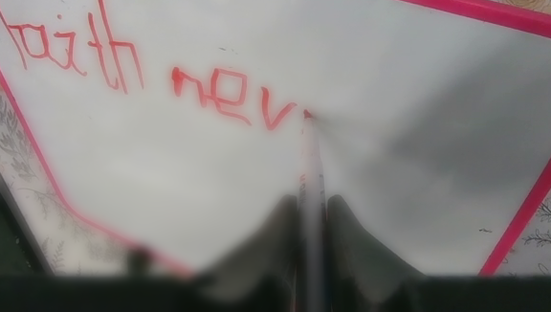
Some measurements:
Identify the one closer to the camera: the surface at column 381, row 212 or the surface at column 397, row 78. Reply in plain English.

The nearer one is the surface at column 397, row 78.

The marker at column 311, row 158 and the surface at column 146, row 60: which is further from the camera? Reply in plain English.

I'd go with the surface at column 146, row 60.

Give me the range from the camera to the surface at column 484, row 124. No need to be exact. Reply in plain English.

153mm or so.

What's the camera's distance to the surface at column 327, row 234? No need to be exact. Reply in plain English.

Its depth is about 119mm.

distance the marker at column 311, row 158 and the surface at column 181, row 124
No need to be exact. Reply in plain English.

Roughly 111mm in a straight line.

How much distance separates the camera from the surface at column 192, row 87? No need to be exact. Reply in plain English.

Approximately 222mm.

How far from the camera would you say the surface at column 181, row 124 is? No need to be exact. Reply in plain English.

Around 247mm.

